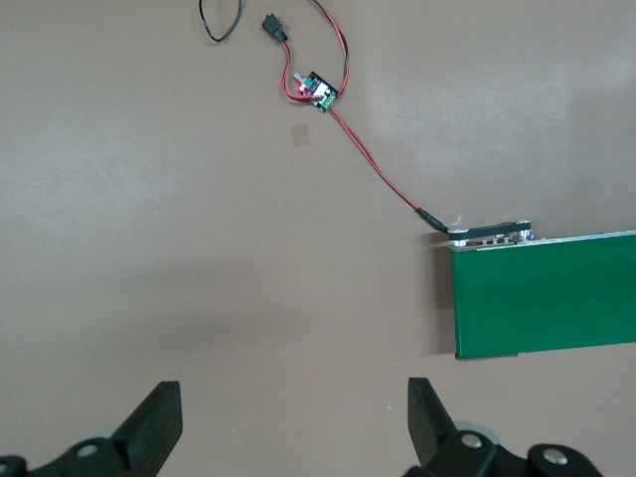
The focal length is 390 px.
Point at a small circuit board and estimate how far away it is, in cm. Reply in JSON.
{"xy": [312, 84], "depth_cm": 53.4}
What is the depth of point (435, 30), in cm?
52.9
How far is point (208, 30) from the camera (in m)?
0.533
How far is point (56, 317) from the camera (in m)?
0.592
